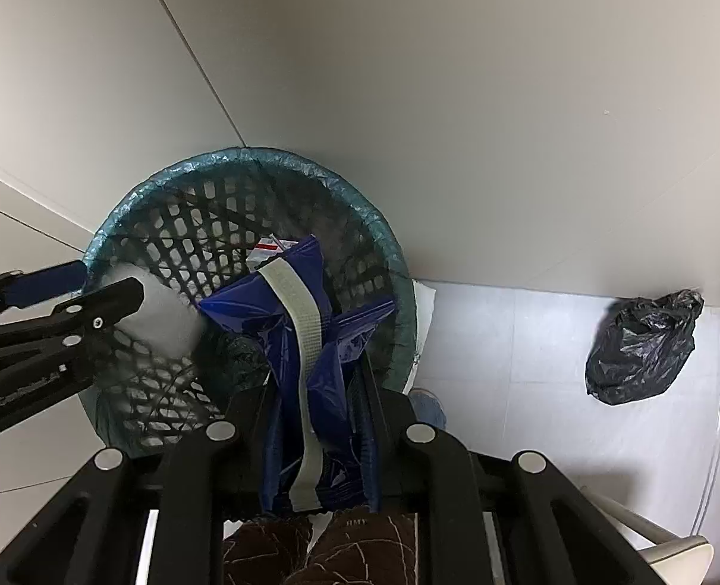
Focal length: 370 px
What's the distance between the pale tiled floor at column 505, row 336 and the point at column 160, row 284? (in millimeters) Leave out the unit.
669
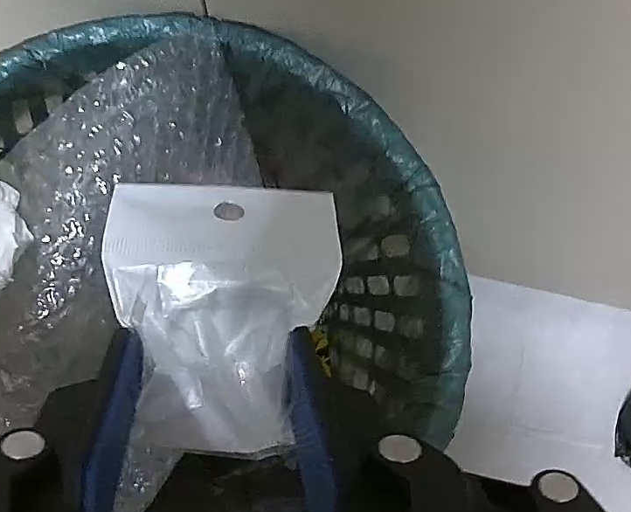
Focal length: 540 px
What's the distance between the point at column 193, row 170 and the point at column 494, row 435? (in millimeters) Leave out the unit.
649
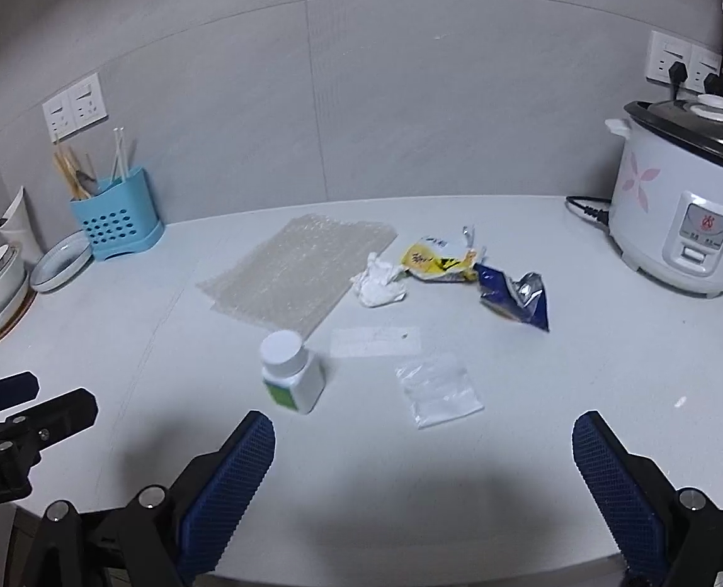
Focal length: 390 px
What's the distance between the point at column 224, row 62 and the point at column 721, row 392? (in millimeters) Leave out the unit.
774
